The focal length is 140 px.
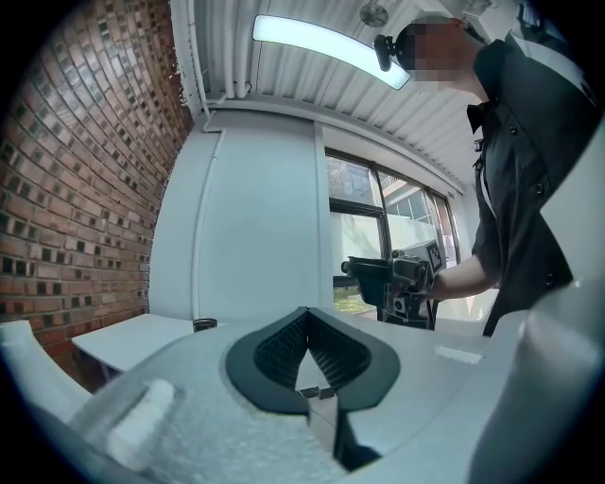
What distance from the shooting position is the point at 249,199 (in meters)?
1.008

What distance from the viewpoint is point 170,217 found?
0.822m

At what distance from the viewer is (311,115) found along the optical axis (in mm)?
1289

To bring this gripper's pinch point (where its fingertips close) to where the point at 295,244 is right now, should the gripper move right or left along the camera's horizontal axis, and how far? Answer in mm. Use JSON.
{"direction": "left", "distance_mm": 68}

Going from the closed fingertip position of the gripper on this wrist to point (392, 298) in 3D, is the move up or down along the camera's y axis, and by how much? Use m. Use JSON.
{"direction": "down", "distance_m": 0.059}

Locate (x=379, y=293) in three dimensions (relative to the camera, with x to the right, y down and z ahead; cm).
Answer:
(14.9, 10.7, 25.3)

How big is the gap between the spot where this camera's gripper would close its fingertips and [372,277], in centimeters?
12.7

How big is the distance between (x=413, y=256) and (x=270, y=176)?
1.126 meters

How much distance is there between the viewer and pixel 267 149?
3.737 ft

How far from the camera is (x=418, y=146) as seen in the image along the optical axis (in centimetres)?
172.2

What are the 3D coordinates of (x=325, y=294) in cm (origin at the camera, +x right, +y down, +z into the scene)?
(16.1, 40.4, 100.4)

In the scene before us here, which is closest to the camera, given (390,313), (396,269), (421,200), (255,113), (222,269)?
(396,269)

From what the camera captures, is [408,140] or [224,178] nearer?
[224,178]

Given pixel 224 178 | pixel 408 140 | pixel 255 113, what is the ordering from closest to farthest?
1. pixel 224 178
2. pixel 255 113
3. pixel 408 140

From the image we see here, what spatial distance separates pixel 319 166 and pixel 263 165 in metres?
0.510

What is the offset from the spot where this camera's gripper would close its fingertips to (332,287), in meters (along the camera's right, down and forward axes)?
(0.205, 0.308, 0.916)

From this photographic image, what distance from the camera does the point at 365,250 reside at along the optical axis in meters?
1.596

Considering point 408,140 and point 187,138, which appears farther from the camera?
point 408,140

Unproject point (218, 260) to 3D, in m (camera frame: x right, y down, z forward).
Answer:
(-0.569, 0.140, 0.873)

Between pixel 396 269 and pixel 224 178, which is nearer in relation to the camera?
pixel 396 269

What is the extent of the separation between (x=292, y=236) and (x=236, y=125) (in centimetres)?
125.4

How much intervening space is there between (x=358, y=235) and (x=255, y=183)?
1.226 m

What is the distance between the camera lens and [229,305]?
833 millimetres

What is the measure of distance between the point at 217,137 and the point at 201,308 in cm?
143.5

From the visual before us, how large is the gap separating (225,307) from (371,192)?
80.95 inches

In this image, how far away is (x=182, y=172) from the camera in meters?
0.902

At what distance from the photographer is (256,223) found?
3.251 feet
